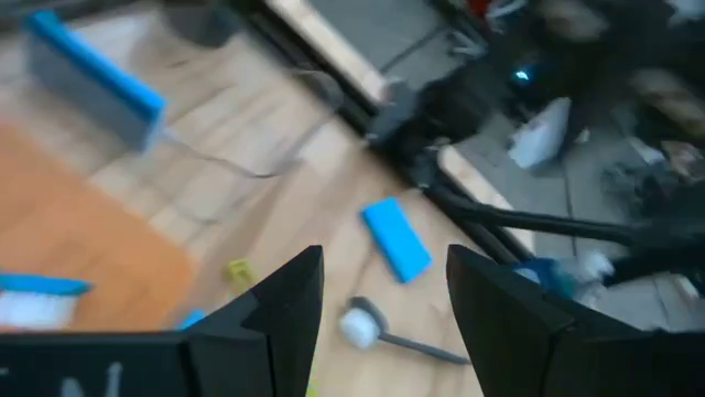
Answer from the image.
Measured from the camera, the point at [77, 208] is 270 millimeters away.
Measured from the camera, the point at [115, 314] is 254 millimeters away.
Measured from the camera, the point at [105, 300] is 254 millimeters away.
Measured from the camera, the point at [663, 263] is 497 millimeters away.
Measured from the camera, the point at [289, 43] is 513 millimeters away.
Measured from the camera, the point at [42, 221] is 253 millimeters away.
